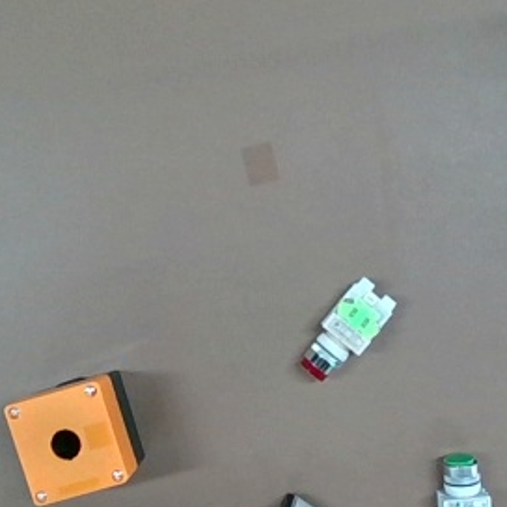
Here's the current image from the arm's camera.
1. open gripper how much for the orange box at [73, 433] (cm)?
About 8.4 cm.
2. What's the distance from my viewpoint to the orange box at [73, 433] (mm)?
About 520 mm.
